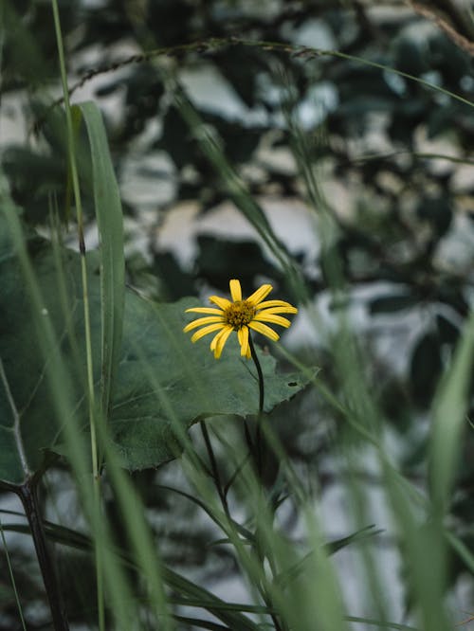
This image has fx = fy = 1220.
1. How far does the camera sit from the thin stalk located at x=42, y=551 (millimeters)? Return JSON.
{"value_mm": 467}
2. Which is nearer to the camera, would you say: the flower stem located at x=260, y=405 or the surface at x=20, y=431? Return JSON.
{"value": "flower stem located at x=260, y=405"}
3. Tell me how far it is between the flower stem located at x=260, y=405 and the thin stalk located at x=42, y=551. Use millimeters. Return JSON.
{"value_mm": 103}
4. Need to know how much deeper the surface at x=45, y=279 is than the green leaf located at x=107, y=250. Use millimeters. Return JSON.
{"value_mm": 143}
